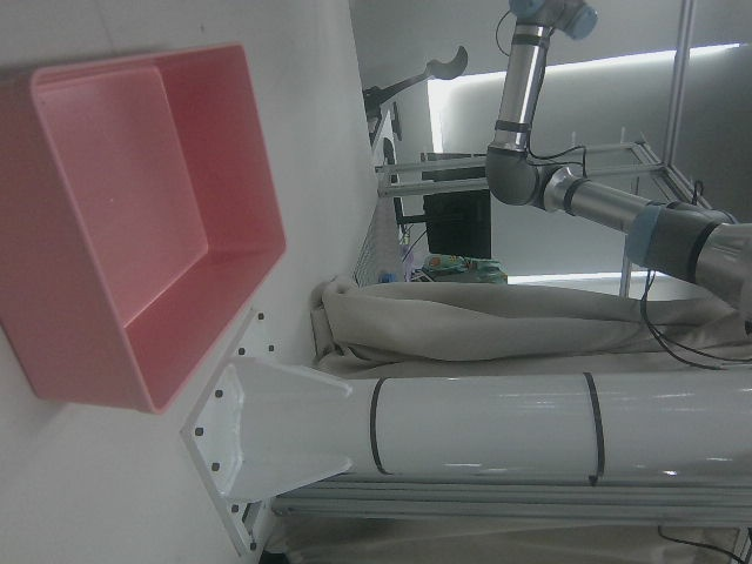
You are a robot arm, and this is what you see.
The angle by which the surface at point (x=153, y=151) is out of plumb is 90 degrees.
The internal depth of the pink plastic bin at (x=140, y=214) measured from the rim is 0.099m.
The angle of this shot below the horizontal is 11 degrees.
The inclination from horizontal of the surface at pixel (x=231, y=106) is 89 degrees.
